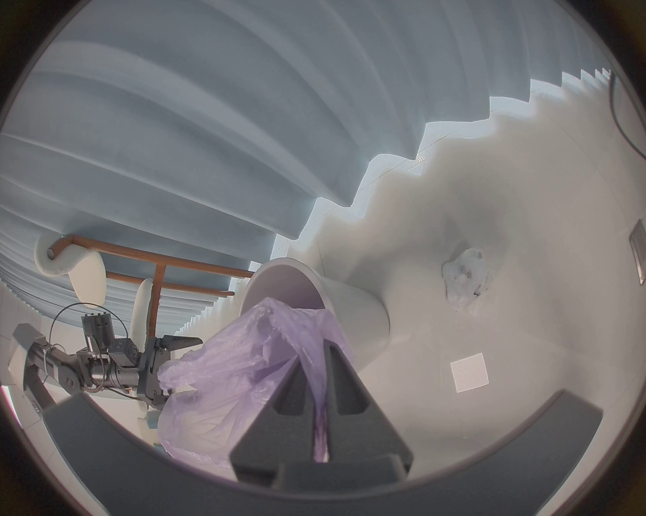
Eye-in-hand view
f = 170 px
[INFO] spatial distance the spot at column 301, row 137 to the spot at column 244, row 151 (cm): 16
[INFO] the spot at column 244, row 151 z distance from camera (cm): 35
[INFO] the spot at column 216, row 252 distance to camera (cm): 52
